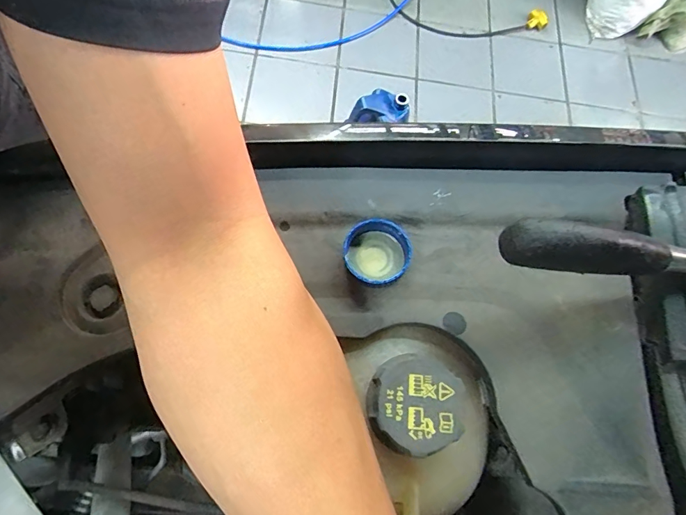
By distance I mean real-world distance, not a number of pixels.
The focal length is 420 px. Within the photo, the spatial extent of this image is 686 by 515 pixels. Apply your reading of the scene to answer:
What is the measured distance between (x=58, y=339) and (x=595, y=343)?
13.94 inches

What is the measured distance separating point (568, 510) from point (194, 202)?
0.899 ft

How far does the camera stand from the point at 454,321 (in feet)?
0.919

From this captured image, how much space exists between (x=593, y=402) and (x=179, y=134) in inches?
11.17

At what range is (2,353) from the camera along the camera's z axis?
0.275 metres

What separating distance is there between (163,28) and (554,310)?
270 millimetres

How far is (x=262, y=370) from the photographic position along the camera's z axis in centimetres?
19.9

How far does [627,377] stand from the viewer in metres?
0.270

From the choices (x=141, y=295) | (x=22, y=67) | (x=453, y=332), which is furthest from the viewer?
(x=453, y=332)

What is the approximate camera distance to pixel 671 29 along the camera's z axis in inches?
70.69

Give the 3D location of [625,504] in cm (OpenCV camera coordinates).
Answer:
(16.6, 14.5, 24.7)

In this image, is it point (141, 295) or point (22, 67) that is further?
point (141, 295)

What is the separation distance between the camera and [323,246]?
0.968ft

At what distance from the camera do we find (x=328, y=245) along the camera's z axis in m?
0.295

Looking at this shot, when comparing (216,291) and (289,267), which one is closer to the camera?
(216,291)

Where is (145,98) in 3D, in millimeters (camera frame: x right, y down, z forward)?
(-78, -62, 165)

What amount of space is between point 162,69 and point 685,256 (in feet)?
0.983

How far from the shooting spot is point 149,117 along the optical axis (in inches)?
6.62

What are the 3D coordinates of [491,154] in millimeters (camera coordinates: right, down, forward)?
(110, -76, 310)

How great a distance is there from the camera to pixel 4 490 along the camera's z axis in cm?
27.0

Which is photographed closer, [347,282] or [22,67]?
[22,67]

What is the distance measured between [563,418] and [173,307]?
0.792 ft

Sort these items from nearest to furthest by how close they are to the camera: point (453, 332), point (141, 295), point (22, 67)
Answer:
point (22, 67)
point (141, 295)
point (453, 332)
